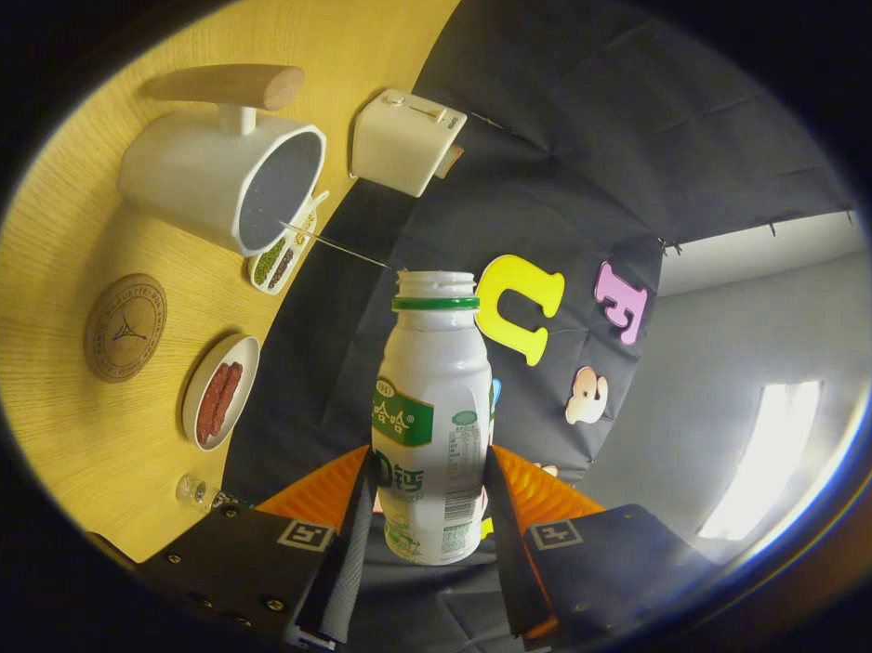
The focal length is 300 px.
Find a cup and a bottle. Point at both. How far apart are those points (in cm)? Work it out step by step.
Cup: pixel (223, 166), depth ~ 8.0 cm
Bottle: pixel (433, 391), depth ~ 10.8 cm
Gap in the image plane ~ 12.9 cm
Depth gap = 10.8 - 8.0 = 2.8 cm
Distance = sqrt(gap in the image plane**2 + depth gap**2) = sqrt(12.9**2 + 2.8**2) = 13.2 cm
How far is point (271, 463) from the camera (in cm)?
70.9
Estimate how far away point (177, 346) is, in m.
0.217
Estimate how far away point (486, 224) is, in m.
0.922
